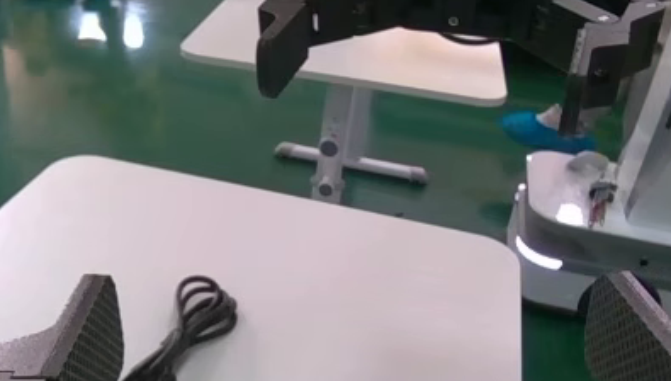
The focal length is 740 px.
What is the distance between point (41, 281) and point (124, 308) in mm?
95

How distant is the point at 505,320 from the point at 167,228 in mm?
385

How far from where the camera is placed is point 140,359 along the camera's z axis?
2.137ft

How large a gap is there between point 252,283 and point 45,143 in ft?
6.805

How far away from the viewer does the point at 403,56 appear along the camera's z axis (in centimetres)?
143.6

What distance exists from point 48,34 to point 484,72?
2.712 m

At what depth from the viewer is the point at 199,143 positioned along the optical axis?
2.720 metres

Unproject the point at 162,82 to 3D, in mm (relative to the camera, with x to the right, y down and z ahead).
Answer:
(-745, -458, 3176)

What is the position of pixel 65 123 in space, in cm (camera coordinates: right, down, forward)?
(-101.4, -25.0, 274.9)

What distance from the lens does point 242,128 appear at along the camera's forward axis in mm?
2870

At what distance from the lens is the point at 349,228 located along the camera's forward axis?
34.63 inches

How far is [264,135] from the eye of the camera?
283.1cm

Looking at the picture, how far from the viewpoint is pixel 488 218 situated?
2459 millimetres

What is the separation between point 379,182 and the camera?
8.521 ft

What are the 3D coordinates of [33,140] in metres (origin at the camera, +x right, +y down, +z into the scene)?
(-1.079, -0.177, 2.602)

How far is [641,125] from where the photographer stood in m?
1.927

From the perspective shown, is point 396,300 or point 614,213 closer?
point 396,300

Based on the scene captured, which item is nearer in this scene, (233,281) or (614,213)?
(233,281)

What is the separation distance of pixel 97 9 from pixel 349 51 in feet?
9.425

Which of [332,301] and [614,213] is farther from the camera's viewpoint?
[614,213]

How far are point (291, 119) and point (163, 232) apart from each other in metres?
2.170
